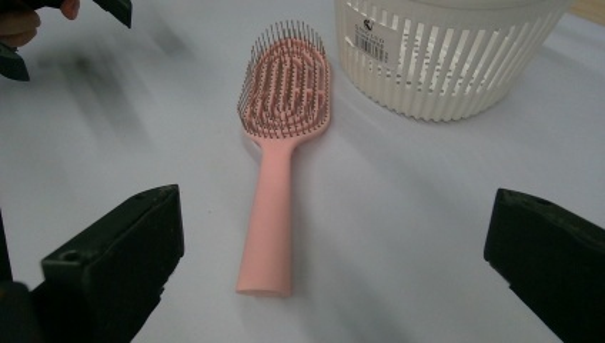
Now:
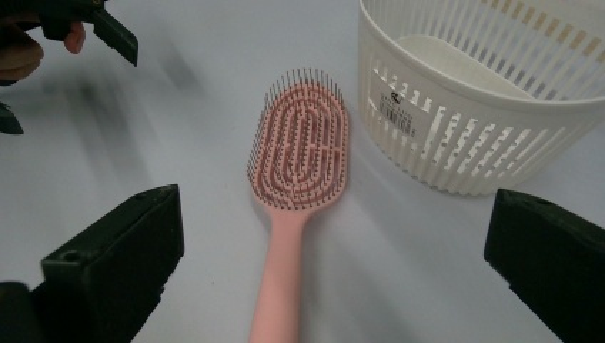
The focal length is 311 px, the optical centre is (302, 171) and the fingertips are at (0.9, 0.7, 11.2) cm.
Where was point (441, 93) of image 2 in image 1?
[406, 5]
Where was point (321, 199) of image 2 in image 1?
[307, 129]
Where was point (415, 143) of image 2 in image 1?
[390, 68]
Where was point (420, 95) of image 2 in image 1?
[387, 13]
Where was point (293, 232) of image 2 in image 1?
[281, 155]
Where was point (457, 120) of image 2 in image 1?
[421, 32]
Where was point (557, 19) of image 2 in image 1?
out of view
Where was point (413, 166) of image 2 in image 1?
[389, 97]
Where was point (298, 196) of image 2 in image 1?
[286, 128]
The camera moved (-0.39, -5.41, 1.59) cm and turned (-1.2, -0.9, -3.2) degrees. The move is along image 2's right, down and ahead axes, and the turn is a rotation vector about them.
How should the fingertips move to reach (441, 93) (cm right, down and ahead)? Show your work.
In image 1: (406, 5)
Lens distortion: small
With the camera's turn undone = (406, 5) rotated by (1.2, 0.9, 3.2) degrees = (422, 2)
Shift in y = 2 - 93 = -91 px
Pixels from centre = 2 - 171 = -169 px
Depth = (focal length * move down - pixels from centre * move ahead) / shift = (311 * (-5.41) - (-169) * 1.59) / (-91) = (-1682.51 - (-268.71)) / (-91) = -1413.8 / (-91) = 15.5 cm
Right of the camera = (x - centre x) * depth / focal length = (441 - 302) * 15.5 / 311 = 6.9 cm
Down from the camera = (y - centre y) * depth / focal length = (93 - 171) * 15.5 / 311 = -3.9 cm
Offset = (right, down, depth) - fingertips = (6.9, -3.9, 15.5) - (0.9, 0.7, 11.2) = (6.0, -4.6, 4.3) cm
Between the fingers? no
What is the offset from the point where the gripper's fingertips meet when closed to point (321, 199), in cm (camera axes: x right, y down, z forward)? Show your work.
In image 1: (307, 129)
Lens distortion: small
With the camera's turn undone = (307, 129) rotated by (1.2, 0.9, 3.2) degrees = (314, 123)
Shift in y = 123 - 199 = -76 px
Pixels from centre = 123 - 171 = -48 px
Depth = (focal length * move down - pixels from centre * move ahead) / shift = (311 * (-5.41) - (-48) * 1.59) / (-76) = (-1682.51 - (-76.32)) / (-76) = -1606.19 / (-76) = 21.1 cm
Right of the camera = (x - centre x) * depth / focal length = (321 - 302) * 21.1 / 311 = 1.3 cm
Down from the camera = (y - centre y) * depth / focal length = (199 - 171) * 21.1 / 311 = 1.9 cm
Offset = (right, down, depth) - fingertips = (1.3, 1.9, 21.1) - (0.9, 0.7, 11.2) = (0.4, 1.2, 9.9) cm
Between the fingers? no
